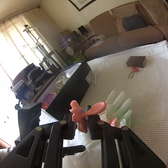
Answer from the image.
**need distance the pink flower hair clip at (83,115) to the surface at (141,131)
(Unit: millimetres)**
170 mm

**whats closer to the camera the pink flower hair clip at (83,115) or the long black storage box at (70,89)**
the pink flower hair clip

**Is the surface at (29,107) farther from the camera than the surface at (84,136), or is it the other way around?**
the surface at (84,136)

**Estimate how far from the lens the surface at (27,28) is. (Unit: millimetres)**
907 mm

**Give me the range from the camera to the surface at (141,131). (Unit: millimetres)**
131 mm

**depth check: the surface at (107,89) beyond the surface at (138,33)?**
no

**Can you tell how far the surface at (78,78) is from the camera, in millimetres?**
371 mm

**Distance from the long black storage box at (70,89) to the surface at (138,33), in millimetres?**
1006 mm

